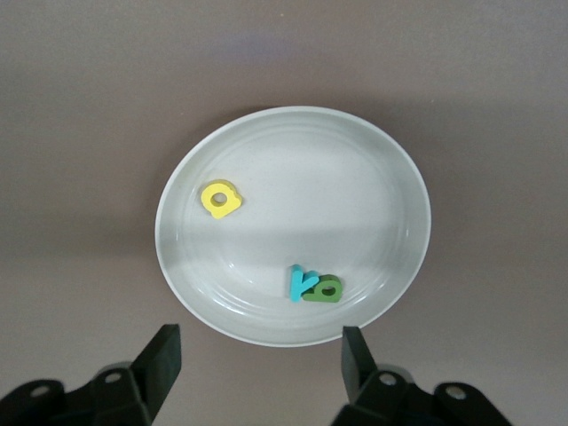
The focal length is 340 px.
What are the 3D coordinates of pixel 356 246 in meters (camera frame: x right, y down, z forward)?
(0.056, 0.026, 0.278)

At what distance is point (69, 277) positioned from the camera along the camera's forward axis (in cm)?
27.6

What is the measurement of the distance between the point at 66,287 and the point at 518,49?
379 millimetres

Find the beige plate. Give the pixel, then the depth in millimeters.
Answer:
(303, 169), 246 millimeters

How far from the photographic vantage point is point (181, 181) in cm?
22.5

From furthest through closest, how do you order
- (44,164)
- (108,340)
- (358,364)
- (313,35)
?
(108,340), (44,164), (313,35), (358,364)

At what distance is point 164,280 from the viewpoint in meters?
0.284

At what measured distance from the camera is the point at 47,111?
0.723 feet

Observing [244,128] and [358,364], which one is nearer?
[358,364]

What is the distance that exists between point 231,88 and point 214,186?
6.6 cm

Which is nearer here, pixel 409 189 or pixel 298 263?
pixel 409 189

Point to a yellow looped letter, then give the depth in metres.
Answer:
(222, 199), 0.250 metres

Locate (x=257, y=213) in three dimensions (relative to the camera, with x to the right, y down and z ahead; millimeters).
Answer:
(-21, -1, 259)

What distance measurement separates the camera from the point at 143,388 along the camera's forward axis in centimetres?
11.6

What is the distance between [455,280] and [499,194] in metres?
0.084

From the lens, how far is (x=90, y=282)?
280 mm

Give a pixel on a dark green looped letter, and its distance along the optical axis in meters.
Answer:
(325, 289), 0.293 meters

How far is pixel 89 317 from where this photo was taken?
29.5cm

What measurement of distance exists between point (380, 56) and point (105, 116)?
0.184 metres

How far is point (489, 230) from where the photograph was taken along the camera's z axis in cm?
28.6
